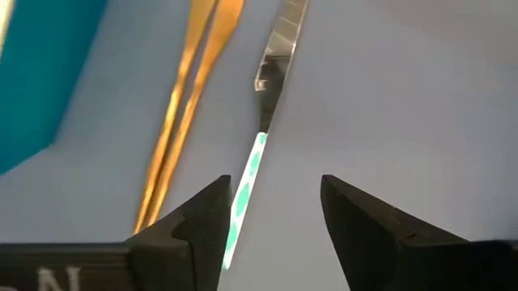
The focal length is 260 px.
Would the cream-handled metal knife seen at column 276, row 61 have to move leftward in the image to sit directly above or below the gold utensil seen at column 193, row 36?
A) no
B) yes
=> B
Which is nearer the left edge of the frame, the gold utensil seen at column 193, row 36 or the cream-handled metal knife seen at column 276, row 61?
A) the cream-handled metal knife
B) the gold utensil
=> B
